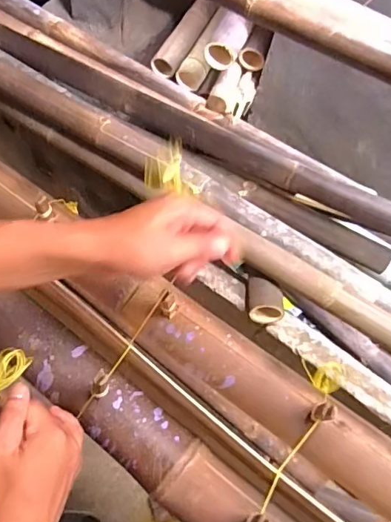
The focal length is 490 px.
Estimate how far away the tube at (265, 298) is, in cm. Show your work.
Opposite edges: (262, 277), (262, 326)
Physical size ≈ 11.2 cm
Size in the image = 326 - 277 = 49 px
Depth = focal length × physical size / size in the image = 490 × 11.2 / 49 = 112.0 cm
